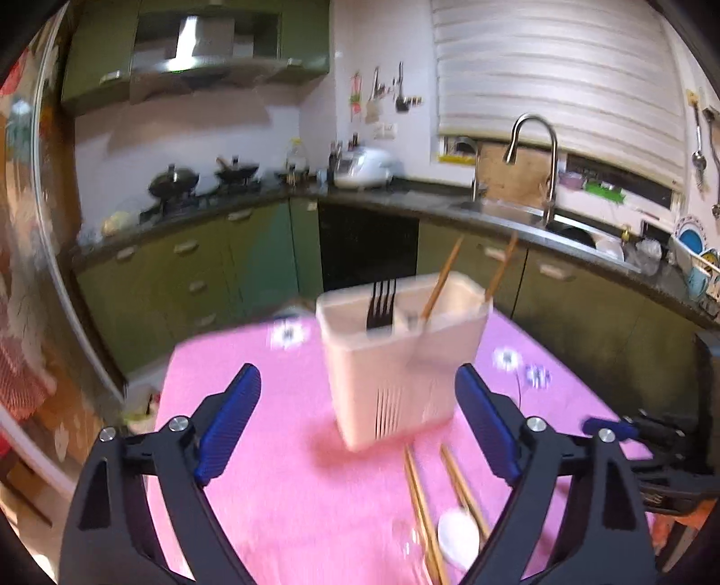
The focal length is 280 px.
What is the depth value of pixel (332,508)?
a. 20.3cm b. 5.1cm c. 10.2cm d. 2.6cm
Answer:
a
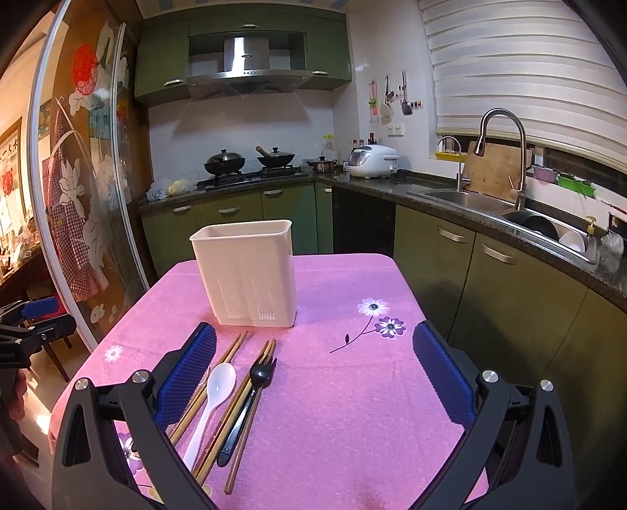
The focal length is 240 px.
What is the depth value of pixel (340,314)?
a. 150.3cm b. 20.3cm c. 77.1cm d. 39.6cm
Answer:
d
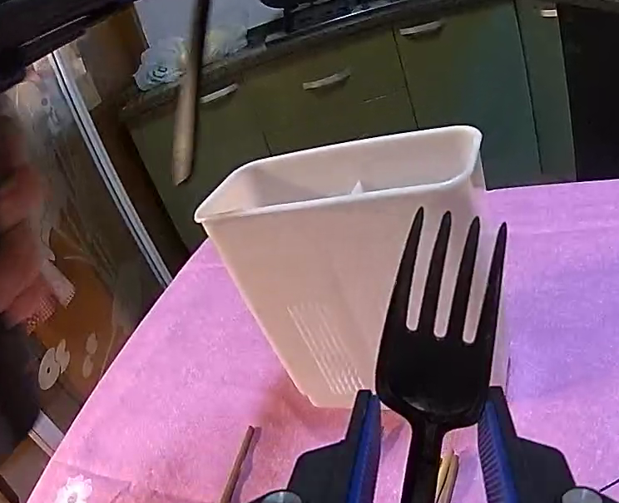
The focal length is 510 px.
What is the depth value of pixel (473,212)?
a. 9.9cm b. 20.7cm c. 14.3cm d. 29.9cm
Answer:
b
